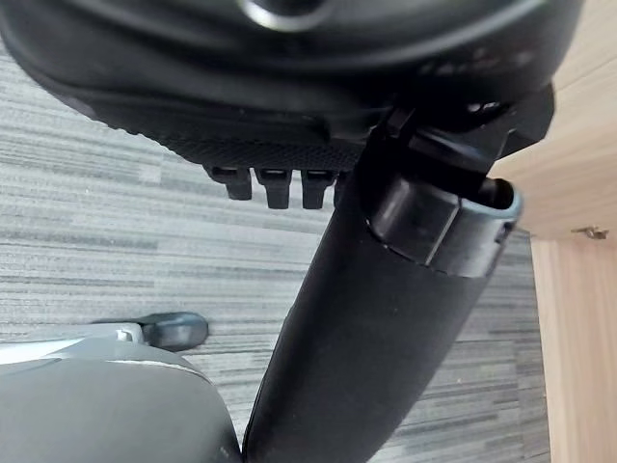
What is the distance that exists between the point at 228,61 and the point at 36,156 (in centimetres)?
68.4

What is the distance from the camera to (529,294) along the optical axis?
91.8 centimetres

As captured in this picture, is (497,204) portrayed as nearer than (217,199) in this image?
Yes

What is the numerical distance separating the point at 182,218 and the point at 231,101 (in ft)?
1.92

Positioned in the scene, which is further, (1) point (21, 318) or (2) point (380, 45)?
(1) point (21, 318)

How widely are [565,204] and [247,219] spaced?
0.78m

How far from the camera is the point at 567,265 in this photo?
2.984 ft

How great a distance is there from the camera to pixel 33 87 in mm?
513

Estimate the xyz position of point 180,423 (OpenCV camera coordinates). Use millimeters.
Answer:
(-48, 61, 99)

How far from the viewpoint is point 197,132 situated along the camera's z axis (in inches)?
2.39

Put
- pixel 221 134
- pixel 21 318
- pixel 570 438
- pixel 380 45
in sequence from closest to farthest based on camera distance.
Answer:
pixel 380 45
pixel 221 134
pixel 21 318
pixel 570 438

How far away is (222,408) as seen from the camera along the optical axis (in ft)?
0.39

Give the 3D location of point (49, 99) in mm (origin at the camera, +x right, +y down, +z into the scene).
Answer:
(-495, -269, 520)

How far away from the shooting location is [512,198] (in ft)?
0.17

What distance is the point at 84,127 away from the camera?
1.755 feet

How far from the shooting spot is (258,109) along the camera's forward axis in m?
0.05

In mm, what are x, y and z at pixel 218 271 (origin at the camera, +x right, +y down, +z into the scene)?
(-206, 50, 580)

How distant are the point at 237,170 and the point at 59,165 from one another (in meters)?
0.61

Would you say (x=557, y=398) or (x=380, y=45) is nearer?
(x=380, y=45)

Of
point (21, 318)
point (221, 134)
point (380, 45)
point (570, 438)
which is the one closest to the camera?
point (380, 45)

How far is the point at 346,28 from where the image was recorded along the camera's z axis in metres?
0.04

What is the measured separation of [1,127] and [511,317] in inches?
49.94

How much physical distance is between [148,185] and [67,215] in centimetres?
13.9
